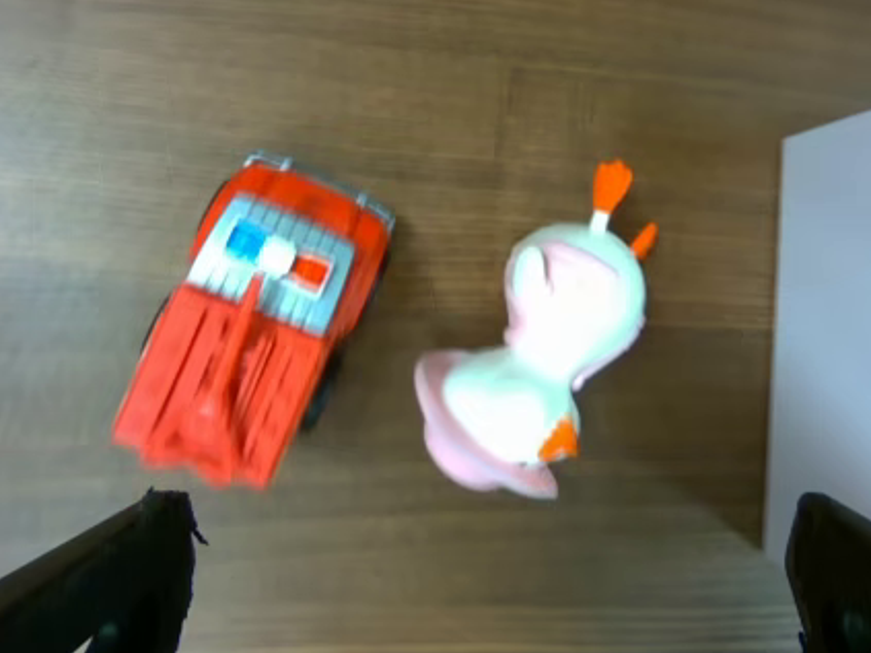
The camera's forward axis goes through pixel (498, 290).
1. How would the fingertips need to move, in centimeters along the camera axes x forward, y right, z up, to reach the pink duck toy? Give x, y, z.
[13.1, -0.1, -0.1]
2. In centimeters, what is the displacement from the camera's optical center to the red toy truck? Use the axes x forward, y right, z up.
[18.7, -6.5, -0.5]
